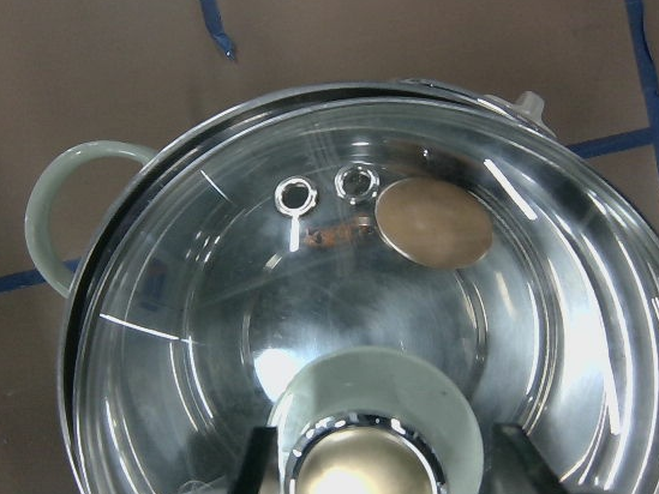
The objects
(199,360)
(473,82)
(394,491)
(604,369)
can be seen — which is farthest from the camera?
(473,82)

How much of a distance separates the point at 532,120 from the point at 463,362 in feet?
0.43

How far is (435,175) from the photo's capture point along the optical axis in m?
0.25

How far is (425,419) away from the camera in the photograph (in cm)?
16.2

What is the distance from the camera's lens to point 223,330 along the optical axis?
0.962 feet

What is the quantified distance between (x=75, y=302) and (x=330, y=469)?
0.397ft

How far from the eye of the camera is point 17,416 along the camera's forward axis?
1.210ft

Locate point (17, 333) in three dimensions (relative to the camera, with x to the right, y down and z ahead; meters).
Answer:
(-0.201, 0.056, 0.363)

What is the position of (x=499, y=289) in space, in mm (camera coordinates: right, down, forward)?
(84, 21, 270)

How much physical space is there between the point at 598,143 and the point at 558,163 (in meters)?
0.14

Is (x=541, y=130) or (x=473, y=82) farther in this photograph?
(x=473, y=82)

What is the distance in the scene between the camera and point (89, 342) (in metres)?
0.22

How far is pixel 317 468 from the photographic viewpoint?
0.505ft

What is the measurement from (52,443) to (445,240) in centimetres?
29.2

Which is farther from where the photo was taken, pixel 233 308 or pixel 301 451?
pixel 233 308

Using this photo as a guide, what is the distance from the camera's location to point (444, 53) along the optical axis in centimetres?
32.4

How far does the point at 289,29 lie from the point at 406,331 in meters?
0.19

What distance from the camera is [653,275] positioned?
0.641ft

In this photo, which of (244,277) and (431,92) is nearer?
(431,92)

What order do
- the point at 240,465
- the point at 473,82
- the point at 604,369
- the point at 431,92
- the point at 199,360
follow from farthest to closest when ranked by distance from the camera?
the point at 473,82
the point at 199,360
the point at 604,369
the point at 431,92
the point at 240,465

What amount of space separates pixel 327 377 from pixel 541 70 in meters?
0.24

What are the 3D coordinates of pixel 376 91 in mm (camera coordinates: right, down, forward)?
(17, -56, 199)

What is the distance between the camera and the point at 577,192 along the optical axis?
0.20m
